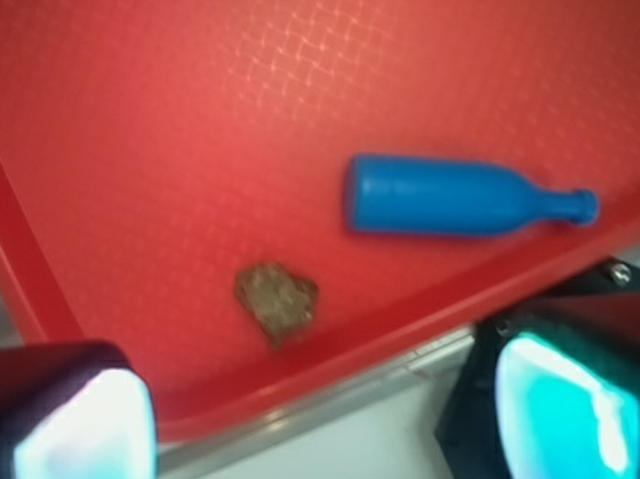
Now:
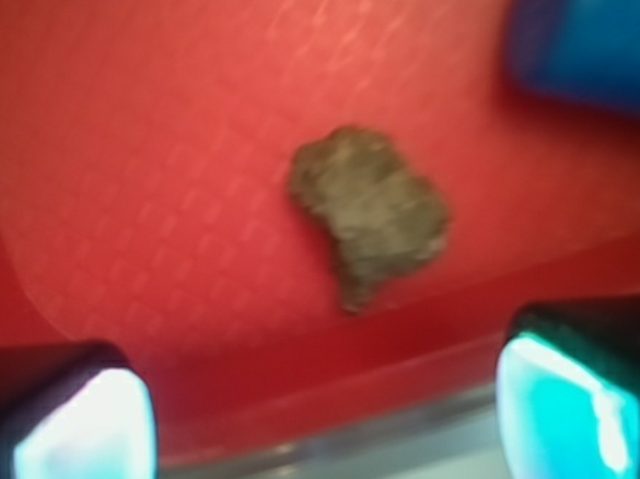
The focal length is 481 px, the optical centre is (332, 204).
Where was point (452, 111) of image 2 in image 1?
[318, 240]
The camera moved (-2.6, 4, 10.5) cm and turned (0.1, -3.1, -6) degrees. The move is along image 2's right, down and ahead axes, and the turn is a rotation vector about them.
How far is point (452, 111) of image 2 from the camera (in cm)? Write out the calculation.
Match in image 1: (318, 240)
Lens distortion: small
With the camera's turn undone = (318, 240) rotated by (-0.1, 3.1, 6) degrees = (340, 241)
Shift in y = 241 - 111 = 130 px
Pixels from centre = 241 - 204 = 37 px
Depth = (focal length * move down - pixels from centre * move ahead) / shift = (481 * 4 - 37 * 10.5) / 130 = (1924 - 388.5) / 130 = 1535.5 / 130 = 11.8 cm
